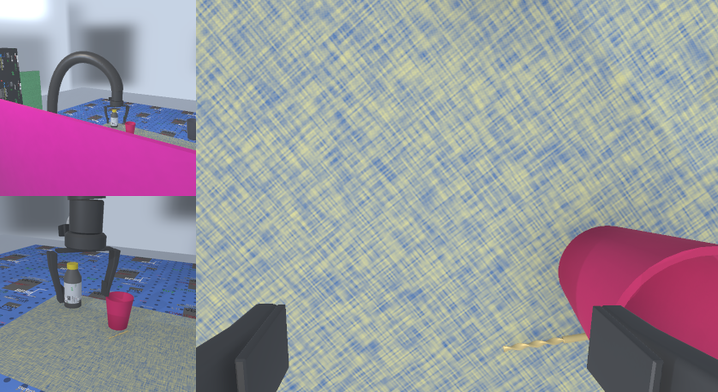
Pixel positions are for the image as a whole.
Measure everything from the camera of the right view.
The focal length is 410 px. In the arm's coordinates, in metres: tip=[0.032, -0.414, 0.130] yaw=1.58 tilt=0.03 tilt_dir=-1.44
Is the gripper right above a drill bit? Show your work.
Drill bit: pixel (550, 341)
Where the gripper would land: (430, 257)
Offset right in the picture ≈ 0.064 m
Offset up in the picture ≈ -0.045 m
Picture right, in the arm's axes = (cos(yaw), sin(yaw)) = (cos(1.58), sin(1.58)) = (-0.009, 1.000)
Picture up, in the arm's axes = (-sin(yaw), cos(yaw)) = (-1.000, -0.009)
Move = offset right × picture right + offset up × picture up = 0.064 × (-0.009, 1.000) + (-0.045) × (-1.000, -0.009) = (0.044, 0.064) m
Target = tip + move = (0.032, -0.414) + (0.044, 0.064) = (0.076, -0.350) m
Distance to move = √(0.044² + 0.064²) = 0.078 m
Lined up (within 0.02 m)? 0.078 ≥ 0.02, so no
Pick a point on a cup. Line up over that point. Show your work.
Cup: pixel (632, 261)
Where the gripper would land: (430, 257)
Offset right in the picture ≈ 0.069 m
Offset up in the picture ≈ 0.018 m
Picture right, in the arm's axes = (cos(yaw), sin(yaw)) = (cos(1.58), sin(1.58)) = (-0.009, 1.000)
Picture up, in the arm's axes = (-sin(yaw), cos(yaw)) = (-1.000, -0.009)
Move = offset right × picture right + offset up × picture up = 0.069 × (-0.009, 1.000) + 0.018 × (-1.000, -0.009) = (-0.019, 0.069) m
Target = tip + move = (0.032, -0.414) + (-0.019, 0.069) = (0.013, -0.345) m
Distance to move = √((-0.019)² + 0.069²) = 0.072 m
Already lined up (within 0.02 m)? 0.072 ≥ 0.02, so no
